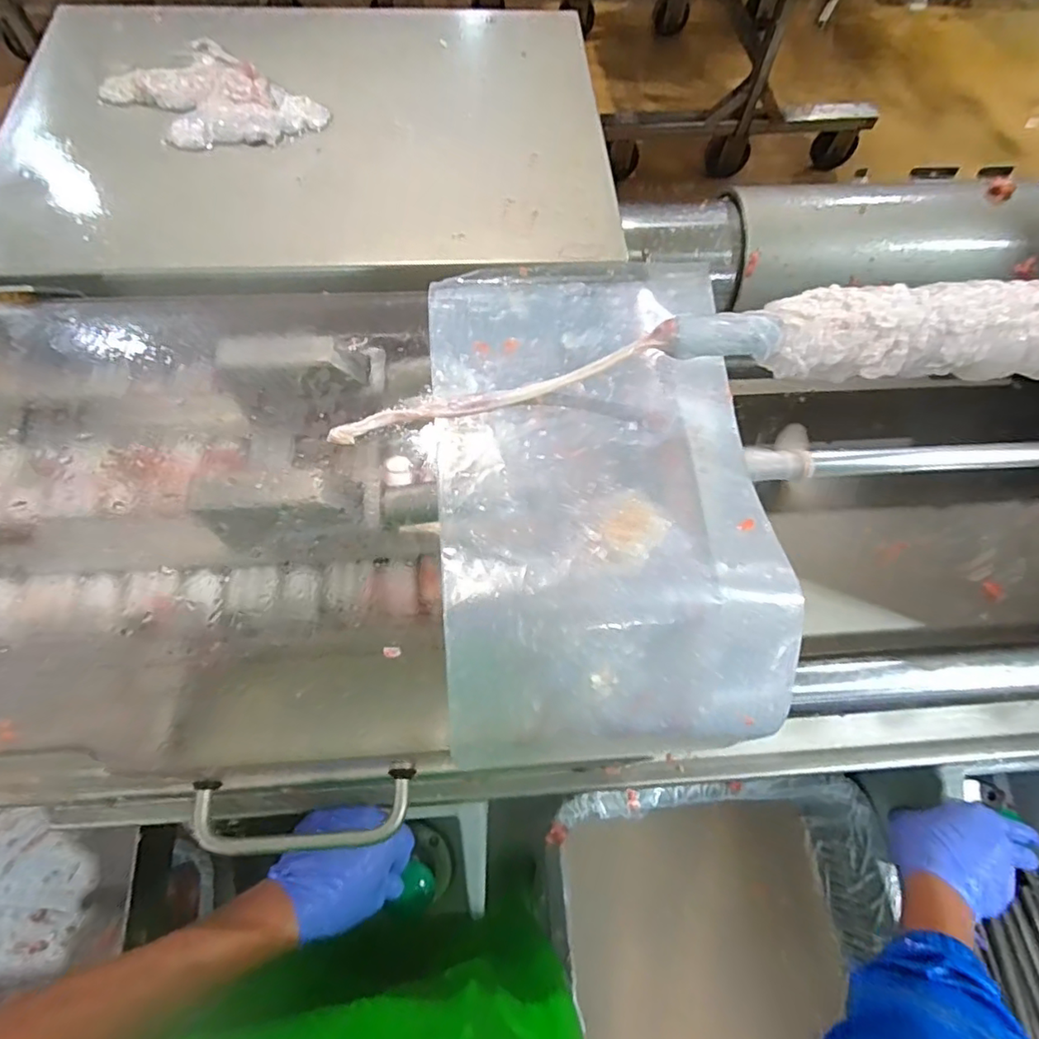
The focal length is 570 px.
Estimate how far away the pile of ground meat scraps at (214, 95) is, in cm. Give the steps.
Edges: (99, 88), (330, 119)
True span ≈ 19.3 cm
Span in pixels = √((330 - 99)² + (119 - 88)²) = 233 px
Depth = focal length · true span / span in pixels = 570 · 19.3 / 233 = 47.2 cm
